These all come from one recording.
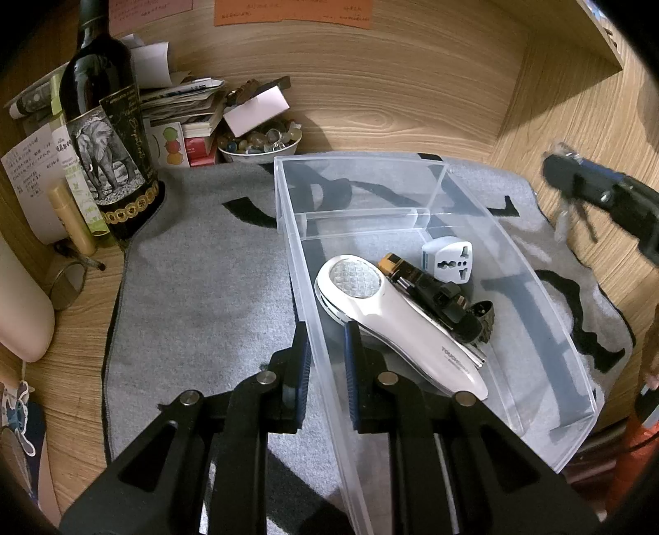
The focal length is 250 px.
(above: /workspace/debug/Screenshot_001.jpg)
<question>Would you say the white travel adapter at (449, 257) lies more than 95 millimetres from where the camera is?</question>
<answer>Yes.</answer>
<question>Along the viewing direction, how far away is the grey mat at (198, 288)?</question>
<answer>184 millimetres.</answer>
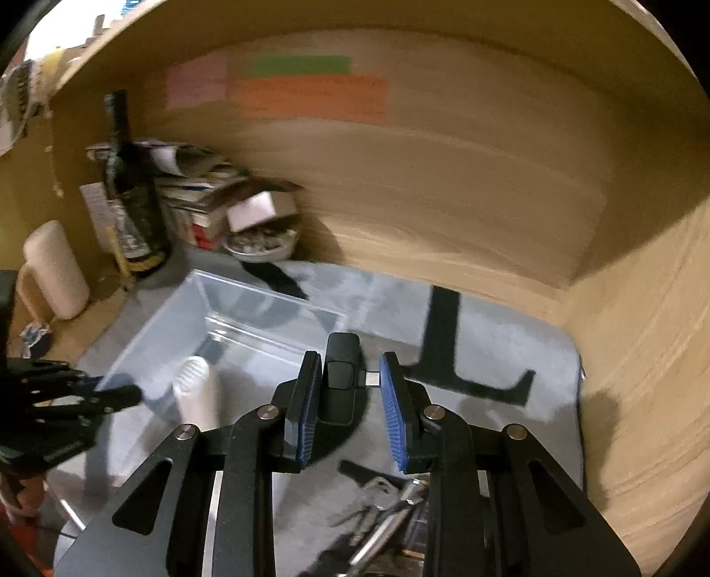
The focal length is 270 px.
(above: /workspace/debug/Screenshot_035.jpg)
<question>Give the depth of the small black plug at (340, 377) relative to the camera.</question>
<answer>112 millimetres.</answer>
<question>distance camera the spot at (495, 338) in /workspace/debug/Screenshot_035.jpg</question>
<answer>295 millimetres.</answer>
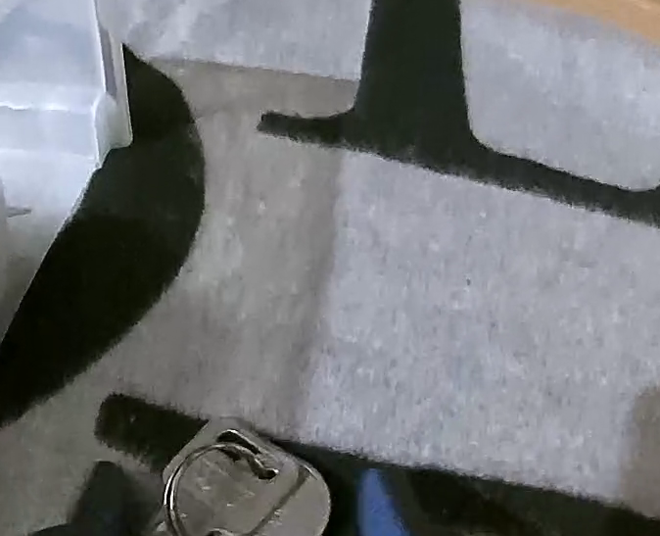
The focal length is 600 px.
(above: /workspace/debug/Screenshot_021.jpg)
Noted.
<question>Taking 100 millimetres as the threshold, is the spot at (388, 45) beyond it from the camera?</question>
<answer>Yes.</answer>
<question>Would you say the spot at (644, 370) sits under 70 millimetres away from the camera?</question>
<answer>No.</answer>
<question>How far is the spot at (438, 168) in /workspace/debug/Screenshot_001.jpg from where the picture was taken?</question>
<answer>206 millimetres.</answer>
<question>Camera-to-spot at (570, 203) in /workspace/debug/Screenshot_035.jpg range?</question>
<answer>250 millimetres.</answer>
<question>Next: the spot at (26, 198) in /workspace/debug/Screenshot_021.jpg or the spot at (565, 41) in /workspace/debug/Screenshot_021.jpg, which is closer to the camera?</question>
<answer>The spot at (26, 198) in /workspace/debug/Screenshot_021.jpg.</answer>
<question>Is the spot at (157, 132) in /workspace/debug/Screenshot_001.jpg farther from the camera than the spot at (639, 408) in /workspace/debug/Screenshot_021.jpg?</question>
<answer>Yes.</answer>
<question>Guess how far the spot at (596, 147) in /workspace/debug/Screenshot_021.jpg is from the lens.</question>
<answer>214 millimetres.</answer>
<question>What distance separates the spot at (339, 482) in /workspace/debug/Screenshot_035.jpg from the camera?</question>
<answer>182 millimetres.</answer>
